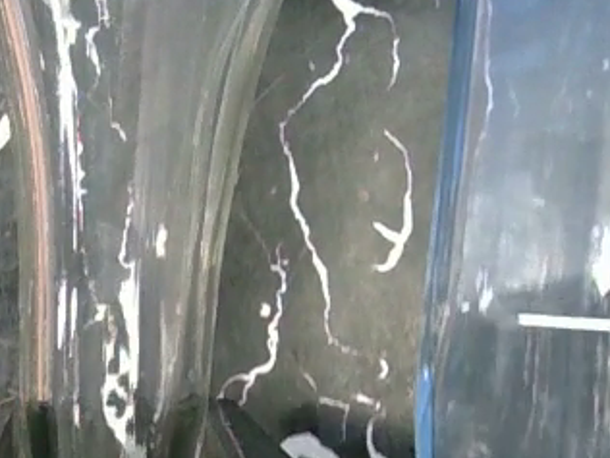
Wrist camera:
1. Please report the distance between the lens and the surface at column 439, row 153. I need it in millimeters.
Along the camera's viewing axis, the surface at column 439, row 153 is 172 millimeters out.
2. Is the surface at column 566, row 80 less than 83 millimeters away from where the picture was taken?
no
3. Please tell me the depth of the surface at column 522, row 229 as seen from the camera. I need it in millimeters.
The surface at column 522, row 229 appears at a camera distance of 165 millimeters.
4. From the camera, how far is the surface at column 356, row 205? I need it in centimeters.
Seen from the camera, the surface at column 356, row 205 lies at a depth of 17.5 centimeters.
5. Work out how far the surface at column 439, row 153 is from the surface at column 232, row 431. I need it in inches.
From the surface at column 439, row 153 to the surface at column 232, row 431 it is 3.0 inches.
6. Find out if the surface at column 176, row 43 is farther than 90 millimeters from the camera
yes
